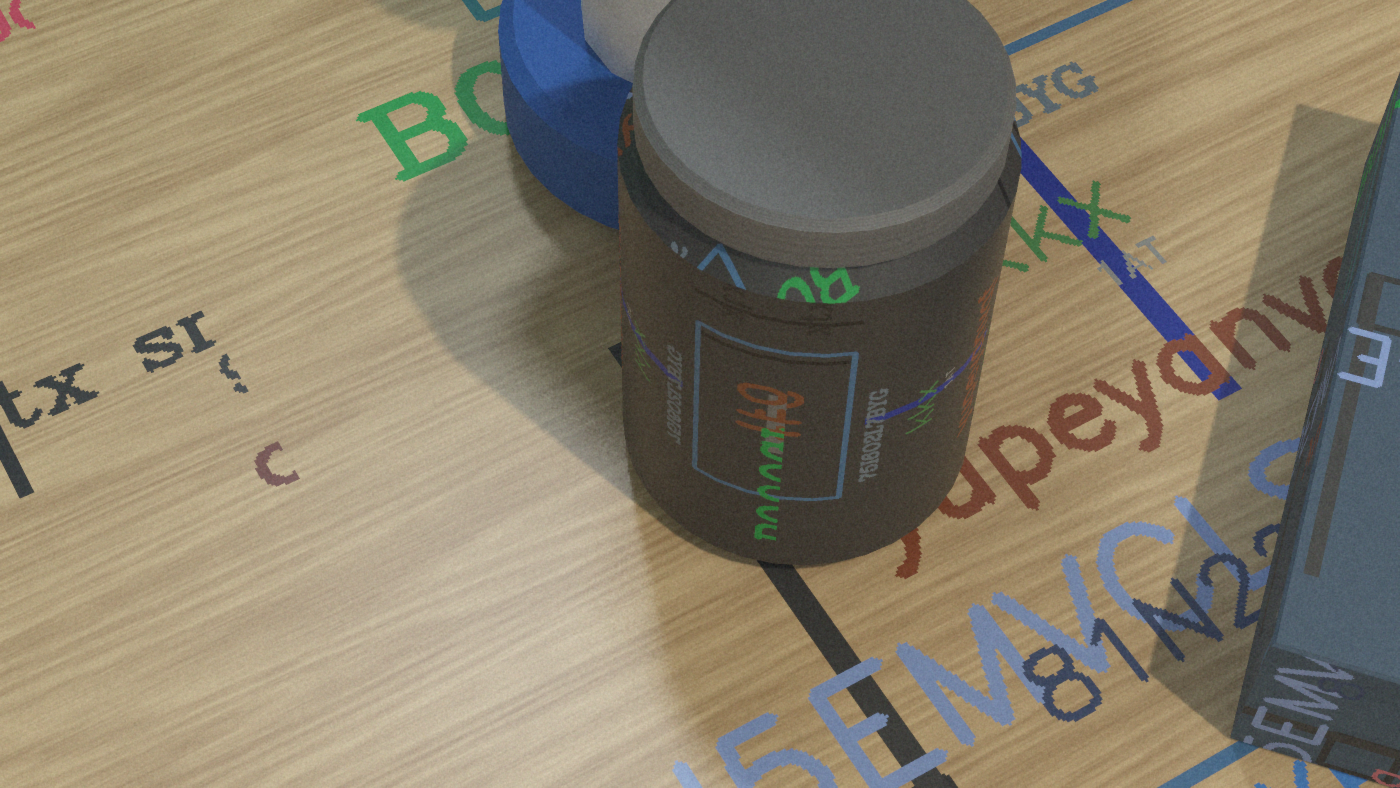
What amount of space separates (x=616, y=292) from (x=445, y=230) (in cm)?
4.9

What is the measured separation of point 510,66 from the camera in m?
0.599

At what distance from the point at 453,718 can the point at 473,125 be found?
0.179m

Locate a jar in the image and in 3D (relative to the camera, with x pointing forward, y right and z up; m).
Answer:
(810, 264), at (0.458, 0.022, 0.025)

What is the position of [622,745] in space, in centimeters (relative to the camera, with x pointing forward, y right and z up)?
(52.4, -1.7, -7.9)

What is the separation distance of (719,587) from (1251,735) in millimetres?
126

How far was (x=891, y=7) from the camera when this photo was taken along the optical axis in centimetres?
48.1

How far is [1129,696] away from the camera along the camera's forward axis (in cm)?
53.3

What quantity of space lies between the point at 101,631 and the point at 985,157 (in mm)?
234

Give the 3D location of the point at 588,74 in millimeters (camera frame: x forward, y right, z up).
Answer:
(594, -28, 82)

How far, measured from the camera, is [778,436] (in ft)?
1.646

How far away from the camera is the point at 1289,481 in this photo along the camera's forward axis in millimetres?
567

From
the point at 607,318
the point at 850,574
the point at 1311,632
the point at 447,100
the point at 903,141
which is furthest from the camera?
the point at 447,100

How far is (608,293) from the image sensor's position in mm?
597

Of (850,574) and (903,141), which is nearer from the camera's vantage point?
(903,141)

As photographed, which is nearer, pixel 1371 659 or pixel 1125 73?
pixel 1371 659

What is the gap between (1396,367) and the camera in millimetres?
533

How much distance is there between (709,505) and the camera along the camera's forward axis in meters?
0.534
